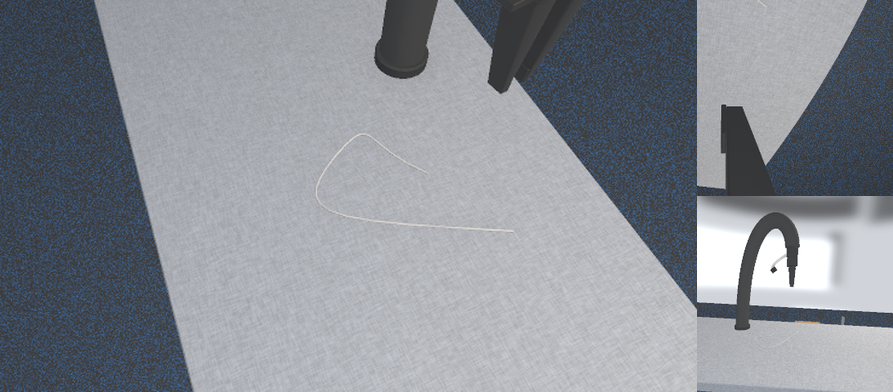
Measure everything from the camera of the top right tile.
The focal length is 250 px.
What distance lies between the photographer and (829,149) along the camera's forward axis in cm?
241.7

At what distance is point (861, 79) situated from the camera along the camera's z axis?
1779 millimetres

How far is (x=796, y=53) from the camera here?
1.420 feet

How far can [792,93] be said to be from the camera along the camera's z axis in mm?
505

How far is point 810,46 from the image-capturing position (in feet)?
1.403

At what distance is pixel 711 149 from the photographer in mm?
603

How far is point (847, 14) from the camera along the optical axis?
1.302ft

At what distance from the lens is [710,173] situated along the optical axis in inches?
27.63
